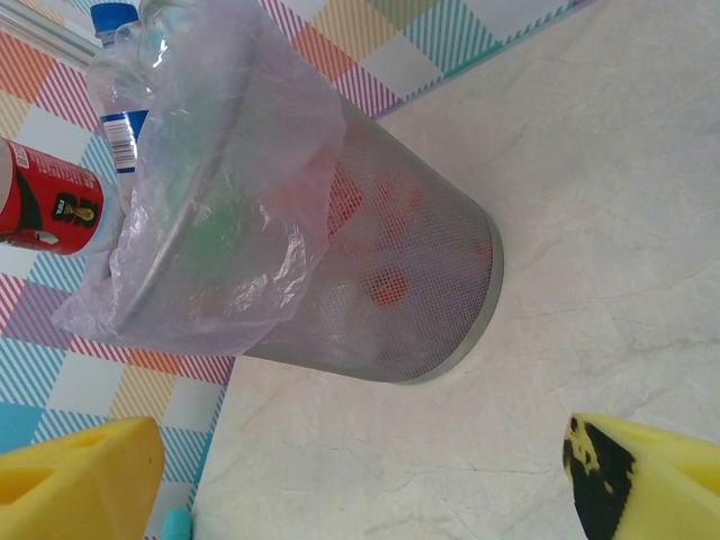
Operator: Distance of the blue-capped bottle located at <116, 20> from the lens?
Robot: The blue-capped bottle located at <116, 20> appears at a camera distance of 0.304 m.
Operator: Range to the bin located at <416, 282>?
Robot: In camera coordinates, the bin located at <416, 282> has a depth of 0.343 m.
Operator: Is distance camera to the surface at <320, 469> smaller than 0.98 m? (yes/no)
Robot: yes
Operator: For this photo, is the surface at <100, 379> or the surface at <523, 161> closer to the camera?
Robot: Out of the surface at <100, 379> and the surface at <523, 161>, closest to the camera is the surface at <523, 161>.
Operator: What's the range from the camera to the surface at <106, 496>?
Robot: From the viewpoint of this photo, the surface at <106, 496> is 0.074 m away.
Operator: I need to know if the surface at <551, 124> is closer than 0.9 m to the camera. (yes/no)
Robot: yes
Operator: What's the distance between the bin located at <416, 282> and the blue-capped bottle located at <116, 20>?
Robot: The 3D distance between the bin located at <416, 282> and the blue-capped bottle located at <116, 20> comes to 0.284 m.
